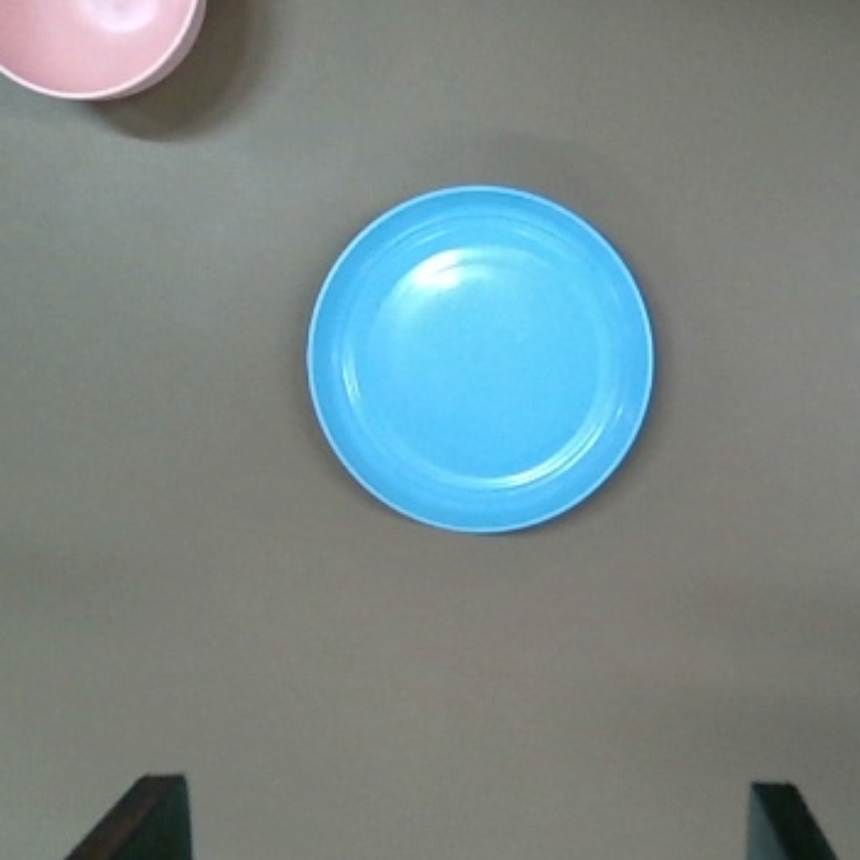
[request] Give the vertical distance between the gripper's pointing direction and the blue plate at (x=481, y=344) in the hand-mounted camera view.
[reply] 81 millimetres up in the wrist view.
